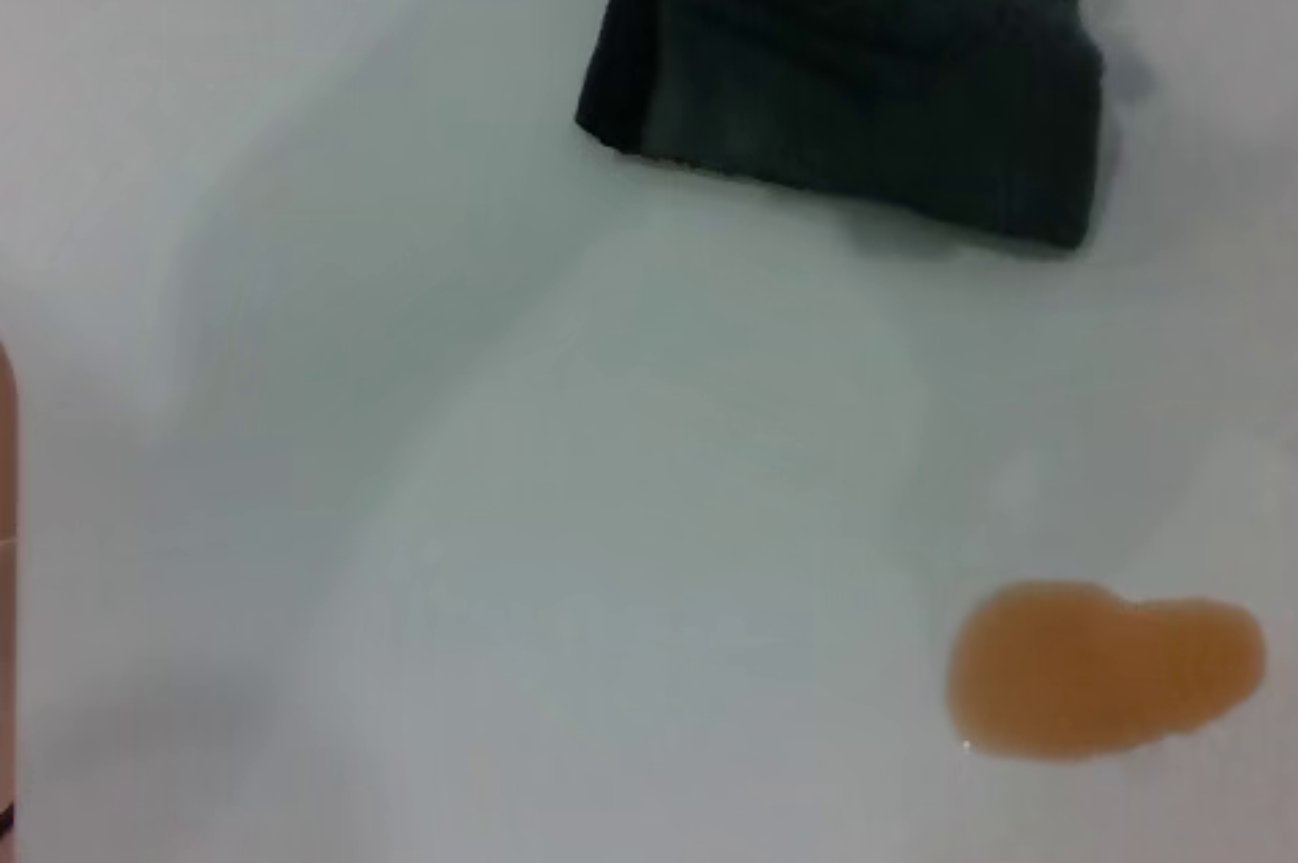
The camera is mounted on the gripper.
Query: the amber stain how wide
Use inches. Leave out the unit.
Result: 1.1
Query: Quick question, how long is the amber stain? Use inches. Leave out the unit.
Result: 1.9
Query: Quick one: depth of the amber stain? Use inches. Leave out the unit.
Result: 10.8
